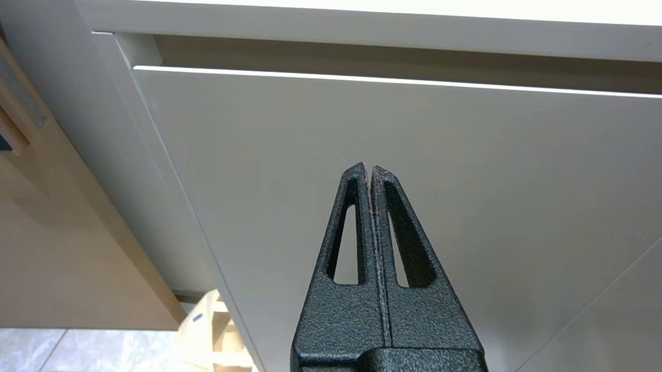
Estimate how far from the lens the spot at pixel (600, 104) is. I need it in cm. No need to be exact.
Depth: 19 cm.
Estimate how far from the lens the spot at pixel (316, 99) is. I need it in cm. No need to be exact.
Depth: 20 cm.
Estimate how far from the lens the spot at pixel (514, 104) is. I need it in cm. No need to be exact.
Depth: 20 cm.
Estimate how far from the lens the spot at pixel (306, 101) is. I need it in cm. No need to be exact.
Depth: 20 cm.
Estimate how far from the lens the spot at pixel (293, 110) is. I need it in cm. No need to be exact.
Depth: 21 cm.
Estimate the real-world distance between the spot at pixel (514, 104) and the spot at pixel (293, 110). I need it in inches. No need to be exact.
I'd say 5 in.
